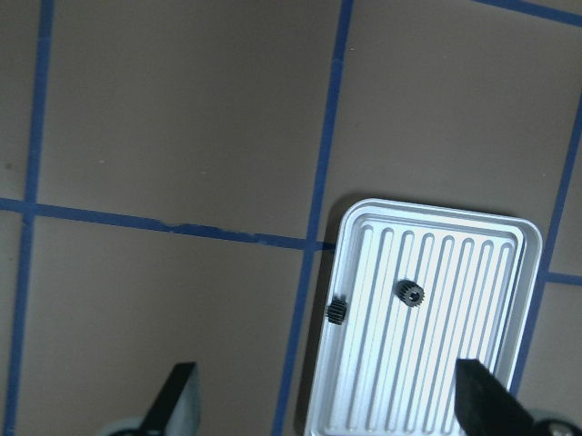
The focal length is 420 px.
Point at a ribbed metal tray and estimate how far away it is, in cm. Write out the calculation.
Pixel: (385, 376)
Edge pixels: (345, 316), (520, 344)
Span in the image = sqrt((520 - 345)^2 + (344 - 316)^2) = 177 px
Actual span: about 18.0 cm
Depth = focal length * actual span / span in the image = 420 * 18.0 / 177 = 42.7 cm
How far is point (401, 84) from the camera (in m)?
0.375
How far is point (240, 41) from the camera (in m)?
0.354
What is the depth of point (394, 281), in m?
0.400
